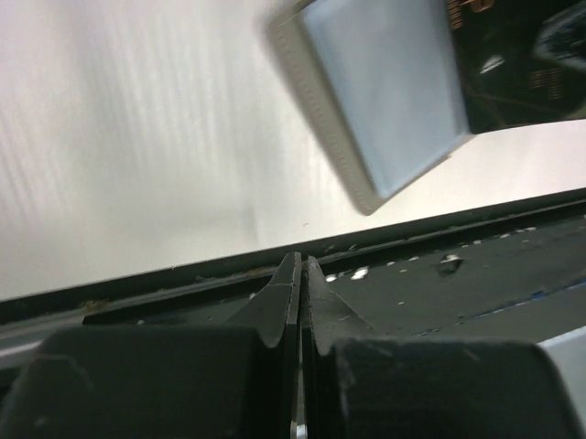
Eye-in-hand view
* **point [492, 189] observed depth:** 8.5 inches
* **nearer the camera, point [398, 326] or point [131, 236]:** point [131, 236]
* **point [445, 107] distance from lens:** 7.1 inches
